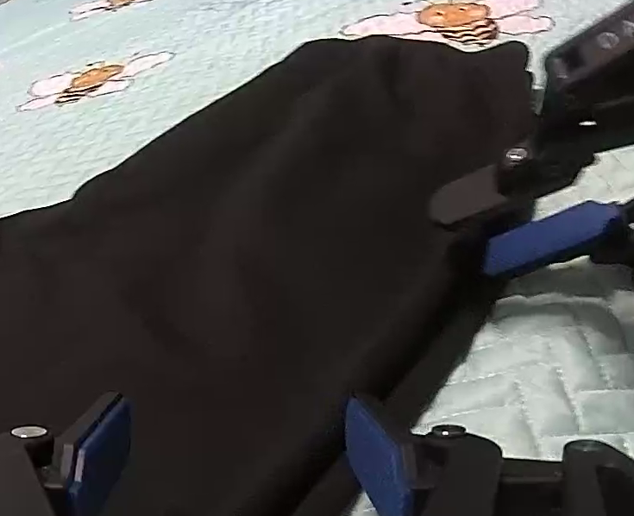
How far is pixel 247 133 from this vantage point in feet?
1.101

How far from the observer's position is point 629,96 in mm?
176

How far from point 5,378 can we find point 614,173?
28.6cm

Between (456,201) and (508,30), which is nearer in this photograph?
(456,201)

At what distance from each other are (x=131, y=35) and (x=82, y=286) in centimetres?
49.4

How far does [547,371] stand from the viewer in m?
0.200

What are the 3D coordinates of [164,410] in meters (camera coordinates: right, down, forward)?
(-0.048, 0.049, 0.199)

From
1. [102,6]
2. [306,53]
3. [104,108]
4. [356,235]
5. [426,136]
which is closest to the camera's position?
[356,235]

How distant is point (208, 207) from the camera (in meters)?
0.294

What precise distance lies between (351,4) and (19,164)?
367 mm

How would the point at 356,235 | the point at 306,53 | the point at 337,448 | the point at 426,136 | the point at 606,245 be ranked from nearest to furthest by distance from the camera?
the point at 337,448, the point at 606,245, the point at 356,235, the point at 426,136, the point at 306,53

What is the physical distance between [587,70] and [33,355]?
219 millimetres

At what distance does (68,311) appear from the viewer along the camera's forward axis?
24.6 cm

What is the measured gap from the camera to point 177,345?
223mm

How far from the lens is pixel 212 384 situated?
206 mm

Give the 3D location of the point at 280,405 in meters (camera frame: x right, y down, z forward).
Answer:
(-0.011, 0.046, 0.195)

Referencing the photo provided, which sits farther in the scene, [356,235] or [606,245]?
[356,235]

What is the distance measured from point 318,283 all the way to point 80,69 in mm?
480

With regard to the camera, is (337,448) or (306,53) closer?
(337,448)

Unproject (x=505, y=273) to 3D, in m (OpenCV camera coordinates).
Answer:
(0.069, 0.006, 0.229)

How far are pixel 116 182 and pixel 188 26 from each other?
1.306 feet

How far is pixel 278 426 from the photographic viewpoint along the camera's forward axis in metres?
0.189

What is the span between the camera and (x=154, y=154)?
1.104 ft
